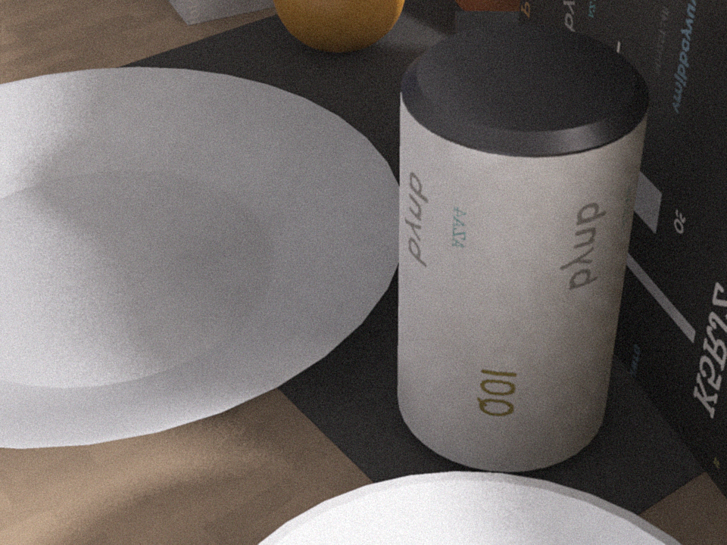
[request] which one is more distant pixel (552, 313) or pixel (306, 9)
Use a full sentence.
[reply] Of pixel (552, 313) and pixel (306, 9), the more remote from the camera is pixel (306, 9).
[request] I'd like the distance from the camera to the can at (513, 241). Report lengths in inches. Use a full sentence.
[reply] The photo places the can at (513, 241) at a depth of 13.3 in.
[request] How far back from the lens is pixel (55, 330) (inches)? Use a full sentence.
[reply] In this image, the depth of pixel (55, 330) is roughly 17.5 in.
[request] Which one is deeper in the image, pixel (73, 155) or pixel (151, 396)? Use a full sentence.
[reply] Of the two, pixel (151, 396) and pixel (73, 155), the farther is pixel (73, 155).
[request] How far back from the lens is pixel (501, 436) (inches)? Use a full sentence.
[reply] As far as I can tell, pixel (501, 436) is 15.0 in from the camera.
[request] If I'm looking through this camera, how far away is pixel (544, 498) (inches)? Use a full sentence.
[reply] Pixel (544, 498) sits 12.8 in from the camera.
